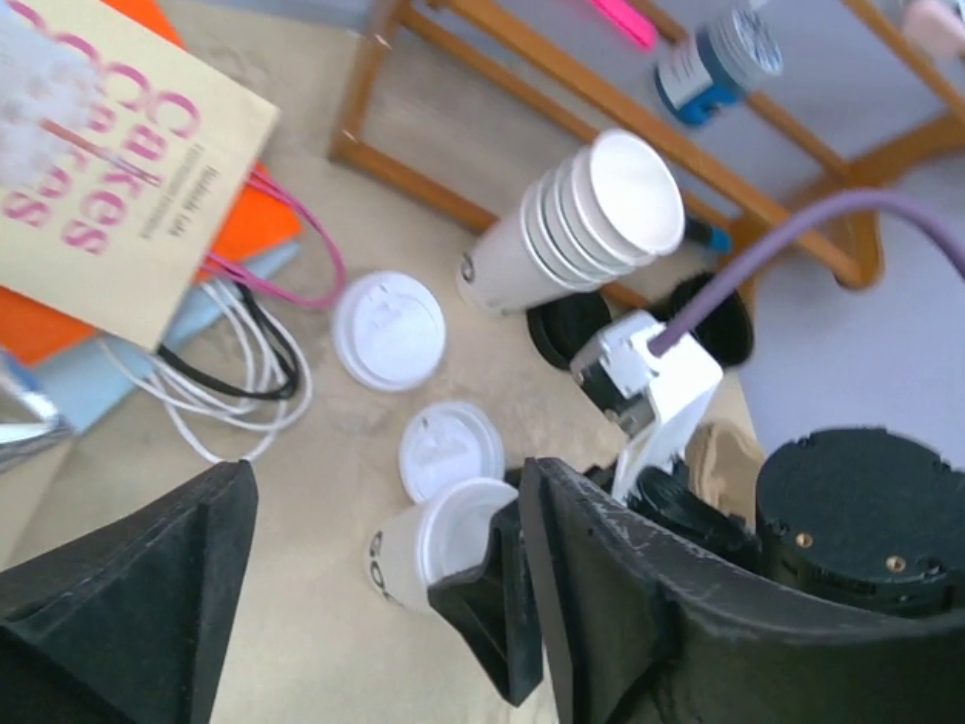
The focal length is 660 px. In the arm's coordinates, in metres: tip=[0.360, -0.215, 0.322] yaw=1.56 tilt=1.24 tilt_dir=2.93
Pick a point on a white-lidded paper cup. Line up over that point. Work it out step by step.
White-lidded paper cup: at (427, 546)
Spot straight below the gripper: (160, 555)
Offset right in the picture ≈ 0.124 m
Offset up in the picture ≈ 0.003 m
Picture right, in the arm's axes = (cos(yaw), sin(yaw)) = (cos(1.56), sin(1.56)) = (0.011, 1.000)
Picture up, in the arm's axes = (-sin(yaw), cos(yaw)) = (-1.000, 0.011)
Move = offset right * picture right + offset up * picture up = 0.124 * (0.011, 1.000) + 0.003 * (-1.000, 0.011) = (-0.002, 0.124) m
Target = tip + move = (0.360, -0.215) + (-0.002, 0.124) = (0.358, -0.091) m
Distance to move = sqrt((-0.002)^2 + 0.124^2) = 0.124 m
Lined up to begin with (within 0.02 m)? 0.124 >= 0.02, so no
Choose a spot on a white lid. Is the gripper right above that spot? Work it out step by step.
White lid: at (450, 453)
Spot straight below the gripper: (160, 555)
Offset right in the picture ≈ 0.201 m
Offset up in the picture ≈ 0.083 m
Picture right, in the arm's axes = (cos(yaw), sin(yaw)) = (cos(1.56), sin(1.56)) = (0.011, 1.000)
Picture up, in the arm's axes = (-sin(yaw), cos(yaw)) = (-1.000, 0.011)
Move = offset right * picture right + offset up * picture up = 0.201 * (0.011, 1.000) + 0.083 * (-1.000, 0.011) = (-0.081, 0.202) m
Target = tip + move = (0.360, -0.215) + (-0.081, 0.202) = (0.279, -0.013) m
Distance to move = sqrt((-0.081)^2 + 0.202^2) = 0.218 m
Lined up (within 0.02 m)? 0.218 >= 0.02, so no
